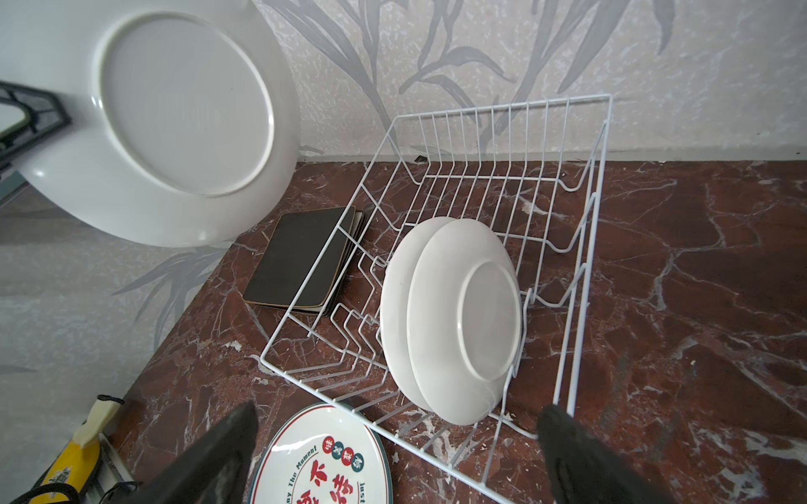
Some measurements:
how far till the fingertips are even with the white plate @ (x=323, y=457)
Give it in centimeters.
15.9 centimetres
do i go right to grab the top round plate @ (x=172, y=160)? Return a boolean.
False
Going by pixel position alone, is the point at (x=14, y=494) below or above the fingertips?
Below
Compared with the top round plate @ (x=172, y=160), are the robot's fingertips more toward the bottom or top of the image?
Bottom
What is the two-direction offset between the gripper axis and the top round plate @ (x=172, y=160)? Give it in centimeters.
Left: 13.2 centimetres, then up: 5.8 centimetres
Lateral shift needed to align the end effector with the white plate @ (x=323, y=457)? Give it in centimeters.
Left: 8.8 centimetres
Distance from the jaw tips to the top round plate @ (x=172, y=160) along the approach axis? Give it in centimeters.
11.8 centimetres
